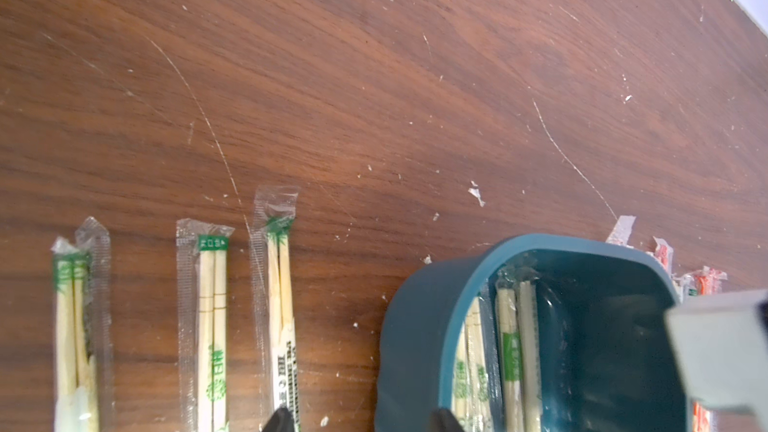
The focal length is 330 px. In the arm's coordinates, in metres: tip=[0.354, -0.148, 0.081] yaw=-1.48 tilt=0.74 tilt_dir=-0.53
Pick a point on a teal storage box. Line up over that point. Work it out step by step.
Teal storage box: at (610, 382)
Spot straight below the gripper: (297, 361)
Offset right in the image ≈ 0.187 m
Offset up in the image ≈ -0.028 m
Image right, in the arm's axes = (cos(yaw), sin(yaw)) = (cos(-1.48), sin(-1.48)) = (0.091, -0.996)
Image up, in the arm's axes = (-sin(yaw), cos(yaw)) = (0.996, 0.091)
Move = offset right × image right + offset up × image up = 0.187 × (0.091, -0.996) + (-0.028) × (0.996, 0.091) = (-0.011, -0.189) m
Target = tip + move = (0.354, -0.148) + (-0.011, -0.189) = (0.343, -0.337) m
Distance to move = √((-0.011)² + (-0.189)²) = 0.189 m
Lined up already (within 0.02 m)? 0.189 ≥ 0.02, so no
